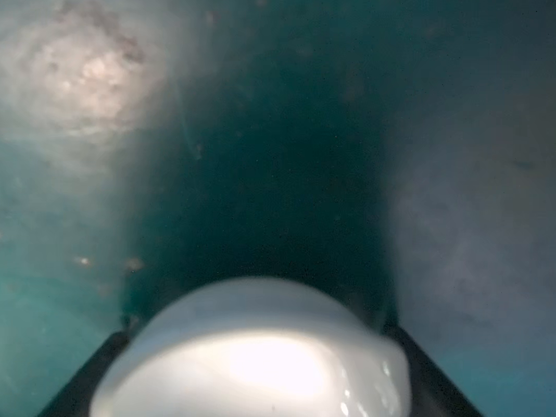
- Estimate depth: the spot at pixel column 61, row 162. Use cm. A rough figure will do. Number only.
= 7
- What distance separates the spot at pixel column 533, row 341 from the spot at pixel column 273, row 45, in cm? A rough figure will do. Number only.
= 10
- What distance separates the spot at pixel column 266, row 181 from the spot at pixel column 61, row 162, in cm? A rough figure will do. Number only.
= 4
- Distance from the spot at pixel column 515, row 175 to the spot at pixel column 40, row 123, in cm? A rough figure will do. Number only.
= 10
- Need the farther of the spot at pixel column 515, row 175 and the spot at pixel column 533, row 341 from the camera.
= spot at pixel column 533, row 341
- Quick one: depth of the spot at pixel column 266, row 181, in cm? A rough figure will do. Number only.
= 7
